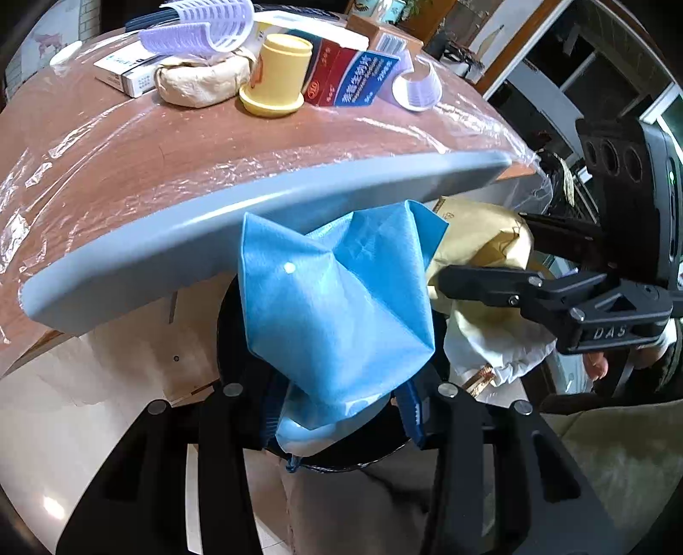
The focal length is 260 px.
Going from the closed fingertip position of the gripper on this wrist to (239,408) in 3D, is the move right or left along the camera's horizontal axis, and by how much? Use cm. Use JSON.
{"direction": "left", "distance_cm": 2.9}

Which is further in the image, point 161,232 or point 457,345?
point 457,345

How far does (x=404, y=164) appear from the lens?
0.104 metres

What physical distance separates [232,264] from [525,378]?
0.815 metres

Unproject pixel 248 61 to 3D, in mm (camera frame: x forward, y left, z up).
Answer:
(104, 51, 124)

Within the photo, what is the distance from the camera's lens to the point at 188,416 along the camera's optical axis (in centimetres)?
6.5

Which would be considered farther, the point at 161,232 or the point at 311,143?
the point at 311,143

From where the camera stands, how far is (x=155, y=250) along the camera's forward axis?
0.061 metres

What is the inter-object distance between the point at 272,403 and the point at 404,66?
216 mm

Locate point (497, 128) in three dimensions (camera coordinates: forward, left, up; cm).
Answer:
(23.3, -18.9, 18.0)

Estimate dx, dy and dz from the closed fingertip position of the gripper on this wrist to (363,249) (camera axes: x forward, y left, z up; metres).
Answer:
(-0.039, -0.009, 0.045)

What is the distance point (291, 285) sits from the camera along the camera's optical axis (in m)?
0.069

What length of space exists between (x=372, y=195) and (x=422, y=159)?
0.112 feet

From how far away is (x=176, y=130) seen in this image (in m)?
0.096

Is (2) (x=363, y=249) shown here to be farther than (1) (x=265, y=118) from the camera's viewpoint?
No

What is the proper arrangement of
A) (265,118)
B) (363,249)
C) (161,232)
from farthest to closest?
1. (265,118)
2. (363,249)
3. (161,232)

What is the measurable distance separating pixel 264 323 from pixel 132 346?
2.037ft

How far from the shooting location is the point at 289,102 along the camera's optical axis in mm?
114

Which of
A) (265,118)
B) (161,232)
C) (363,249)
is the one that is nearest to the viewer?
(161,232)

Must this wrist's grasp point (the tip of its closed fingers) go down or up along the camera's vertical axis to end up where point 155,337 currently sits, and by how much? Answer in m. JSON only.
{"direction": "down", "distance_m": 0.093}

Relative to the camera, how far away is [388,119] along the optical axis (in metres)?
0.152

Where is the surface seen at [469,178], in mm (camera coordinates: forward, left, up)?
(149, -86, 67)

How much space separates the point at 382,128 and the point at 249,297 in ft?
0.446

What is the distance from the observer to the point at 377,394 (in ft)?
0.233

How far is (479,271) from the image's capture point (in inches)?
4.24

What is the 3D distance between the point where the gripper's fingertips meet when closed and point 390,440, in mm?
150

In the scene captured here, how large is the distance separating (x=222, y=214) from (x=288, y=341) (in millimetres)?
41
